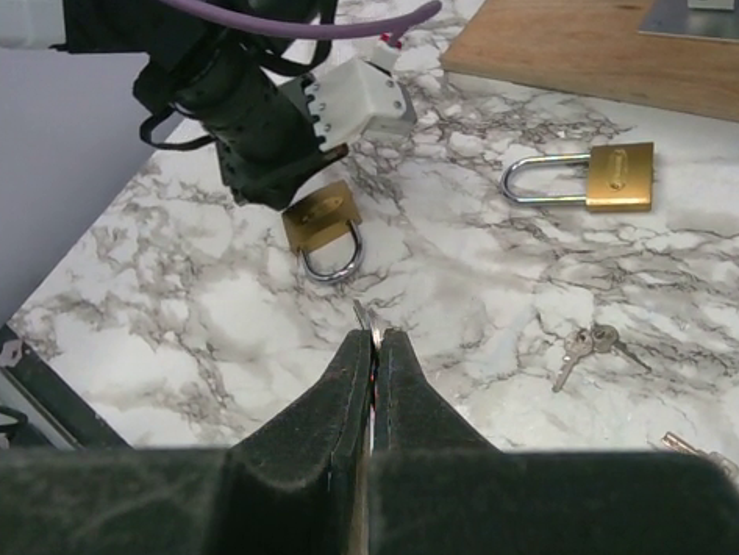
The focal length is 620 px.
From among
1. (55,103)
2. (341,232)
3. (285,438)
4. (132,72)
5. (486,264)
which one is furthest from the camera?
(132,72)

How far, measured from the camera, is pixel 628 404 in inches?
14.36

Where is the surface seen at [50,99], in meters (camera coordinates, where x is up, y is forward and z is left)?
(0.196, 0.687, 0.350)

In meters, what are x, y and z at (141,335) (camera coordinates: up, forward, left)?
(-0.054, 0.583, 0.211)

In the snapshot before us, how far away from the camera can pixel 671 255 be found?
0.40 m

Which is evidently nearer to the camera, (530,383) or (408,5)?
(530,383)

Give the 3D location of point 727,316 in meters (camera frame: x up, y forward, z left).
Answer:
(-0.024, 0.365, -0.221)

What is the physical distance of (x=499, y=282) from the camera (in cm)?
44.8

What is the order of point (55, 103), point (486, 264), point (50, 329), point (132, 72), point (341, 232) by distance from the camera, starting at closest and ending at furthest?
point (486, 264) < point (341, 232) < point (50, 329) < point (55, 103) < point (132, 72)

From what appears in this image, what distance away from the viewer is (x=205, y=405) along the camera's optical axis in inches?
19.97

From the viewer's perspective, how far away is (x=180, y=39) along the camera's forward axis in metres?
0.35

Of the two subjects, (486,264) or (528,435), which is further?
(486,264)

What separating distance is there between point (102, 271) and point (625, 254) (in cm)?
52.2

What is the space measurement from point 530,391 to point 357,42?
461mm

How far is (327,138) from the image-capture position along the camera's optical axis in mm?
456

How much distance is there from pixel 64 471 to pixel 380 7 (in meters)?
0.74

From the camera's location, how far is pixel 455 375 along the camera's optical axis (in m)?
0.42

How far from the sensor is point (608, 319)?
39.7cm

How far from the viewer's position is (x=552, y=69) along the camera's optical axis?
520mm

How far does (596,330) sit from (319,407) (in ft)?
1.11

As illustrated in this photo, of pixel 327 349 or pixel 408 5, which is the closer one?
pixel 327 349

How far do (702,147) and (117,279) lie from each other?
55.2cm

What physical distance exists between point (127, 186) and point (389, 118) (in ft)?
1.35
